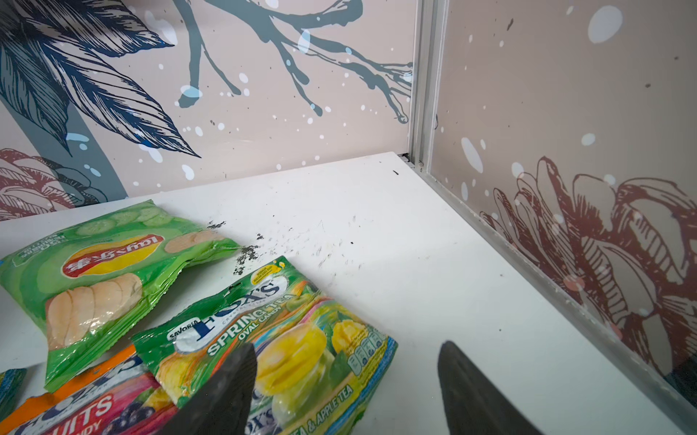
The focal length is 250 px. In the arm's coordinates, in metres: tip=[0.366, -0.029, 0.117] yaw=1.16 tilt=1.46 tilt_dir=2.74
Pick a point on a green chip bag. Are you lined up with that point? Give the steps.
Green chip bag: pixel (85, 280)
Spot straight below the gripper: below the image
Error right in the image ≈ -0.236 m
Error up in the image ≈ 0.102 m
Image right, in the arm's axes = (cos(yaw), sin(yaw)) = (cos(1.16), sin(1.16)) = (0.399, 0.917)
Image up, in the arm's axes = (-sin(yaw), cos(yaw)) = (-0.917, 0.399)
Move = error right × image right + error up × image up = -0.236 × (0.399, 0.917) + 0.102 × (-0.917, 0.399) = (-0.188, -0.176) m
Goal = tip + move = (0.366, -0.029) + (-0.188, -0.176) = (0.178, -0.205) m
Distance to move = √((-0.188)² + (-0.176)²) = 0.258 m
Lined up (within 0.02 m)? 0.258 ≥ 0.02, so no
